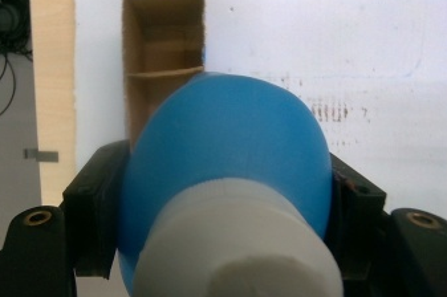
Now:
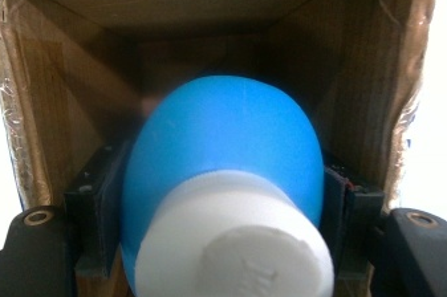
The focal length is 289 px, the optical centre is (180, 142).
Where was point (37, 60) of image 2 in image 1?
[128, 90]
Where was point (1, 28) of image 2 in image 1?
[125, 84]
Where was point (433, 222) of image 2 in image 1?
on the gripper
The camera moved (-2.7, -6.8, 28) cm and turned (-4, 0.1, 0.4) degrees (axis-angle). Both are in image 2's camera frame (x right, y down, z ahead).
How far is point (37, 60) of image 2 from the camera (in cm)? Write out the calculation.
Same point in image 1: (128, 90)
Lens distortion: small
Without the rotation = (128, 90) rotated by (4, -0.1, -0.4) degrees = (126, 69)
Disparity in x = 126 - 37 = 89 px
Pixels from centre = 126 - 180 = -54 px
Depth = (focal length * move right - pixels from centre * move ahead) / disparity = (289 * (-2.7) - (-54) * 28) / 89 = (-780.3 - (-1512)) / 89 = 731.7 / 89 = 8.2 cm
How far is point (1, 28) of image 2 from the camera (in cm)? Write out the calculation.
Same point in image 1: (125, 84)
Lens distortion: small
Without the rotation = (125, 84) rotated by (4, -0.1, -0.4) degrees = (123, 63)
Disparity in x = 123 - 1 = 122 px
Pixels from centre = 123 - 180 = -57 px
Depth = (focal length * move right - pixels from centre * move ahead) / disparity = (289 * (-2.7) - (-57) * 28) / 122 = (-780.3 - (-1596)) / 122 = 815.7 / 122 = 6.7 cm
